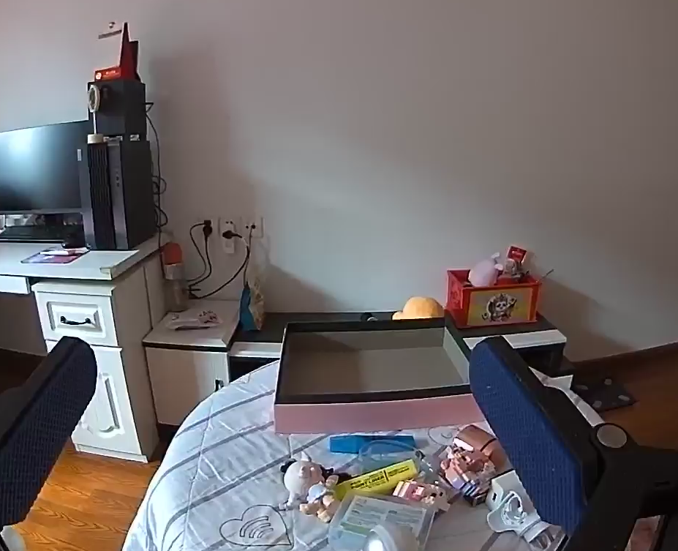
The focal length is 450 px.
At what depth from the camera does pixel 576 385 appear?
184.3 cm

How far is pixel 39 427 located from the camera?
0.247 feet

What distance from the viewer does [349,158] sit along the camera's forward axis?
5.421ft

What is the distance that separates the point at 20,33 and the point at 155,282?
1346mm

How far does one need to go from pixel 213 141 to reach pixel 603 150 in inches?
65.18

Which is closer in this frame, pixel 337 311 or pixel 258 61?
pixel 258 61

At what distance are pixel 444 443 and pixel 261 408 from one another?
0.250m

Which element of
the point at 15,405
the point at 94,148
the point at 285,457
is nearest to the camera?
the point at 15,405

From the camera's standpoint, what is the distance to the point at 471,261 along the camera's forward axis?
1.776m

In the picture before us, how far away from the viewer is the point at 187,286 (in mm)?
1683

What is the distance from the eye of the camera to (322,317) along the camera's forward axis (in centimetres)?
175.0

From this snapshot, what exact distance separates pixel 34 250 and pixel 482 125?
5.793 ft

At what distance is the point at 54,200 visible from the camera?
148.8 cm

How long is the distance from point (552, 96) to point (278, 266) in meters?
1.332

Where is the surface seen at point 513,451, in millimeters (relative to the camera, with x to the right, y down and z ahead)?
(41, 41, 94)

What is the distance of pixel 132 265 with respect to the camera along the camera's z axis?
1.370 m

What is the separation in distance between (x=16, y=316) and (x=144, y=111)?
1268mm

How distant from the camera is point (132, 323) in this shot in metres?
1.340

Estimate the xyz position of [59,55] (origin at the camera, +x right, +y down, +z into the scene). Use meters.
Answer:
(-1.183, -0.917, 1.482)

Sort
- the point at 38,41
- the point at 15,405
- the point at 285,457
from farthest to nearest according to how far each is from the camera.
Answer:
the point at 38,41 > the point at 285,457 > the point at 15,405

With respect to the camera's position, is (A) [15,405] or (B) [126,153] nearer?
(A) [15,405]

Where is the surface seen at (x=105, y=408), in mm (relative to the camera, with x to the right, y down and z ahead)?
(-755, 471, 1318)
